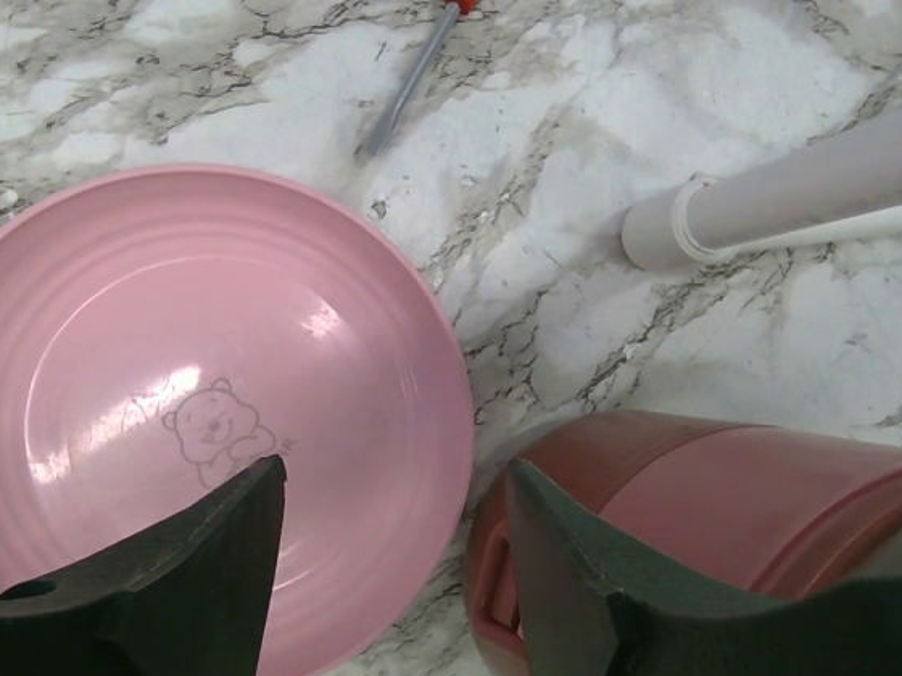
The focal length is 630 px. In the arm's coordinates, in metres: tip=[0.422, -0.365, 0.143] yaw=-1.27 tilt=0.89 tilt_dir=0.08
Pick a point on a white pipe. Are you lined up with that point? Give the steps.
White pipe: at (873, 168)
Spot straight below the gripper: (333, 434)
Error right in the picture ≈ 0.134 m
Error up in the picture ≈ 0.080 m
Picture right, in the arm's axes = (cos(yaw), sin(yaw)) = (cos(-1.27), sin(-1.27)) = (0.296, -0.955)
Picture up, in the arm's axes = (-sin(yaw), cos(yaw)) = (0.955, 0.296)
Move = error right * picture right + error up * picture up = 0.134 * (0.296, -0.955) + 0.080 * (0.955, 0.296) = (0.116, -0.104) m
Target = tip + move = (0.422, -0.365) + (0.116, -0.104) = (0.538, -0.469) m
Distance to move = sqrt(0.116^2 + (-0.104)^2) = 0.156 m
Lined up (within 0.02 m)? 0.156 >= 0.02, so no
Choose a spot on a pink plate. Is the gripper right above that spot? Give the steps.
Pink plate: at (168, 325)
Spot straight below the gripper: (333, 434)
Error right in the picture ≈ -0.064 m
Error up in the picture ≈ 0.044 m
Picture right, in the arm's axes = (cos(yaw), sin(yaw)) = (cos(-1.27), sin(-1.27)) = (0.296, -0.955)
Picture up, in the arm's axes = (-sin(yaw), cos(yaw)) = (0.955, 0.296)
Move = error right * picture right + error up * picture up = -0.064 * (0.296, -0.955) + 0.044 * (0.955, 0.296) = (0.023, 0.074) m
Target = tip + move = (0.422, -0.365) + (0.023, 0.074) = (0.445, -0.291) m
Distance to move = sqrt(0.023^2 + 0.074^2) = 0.077 m
Lined up (within 0.02 m)? 0.077 >= 0.02, so no
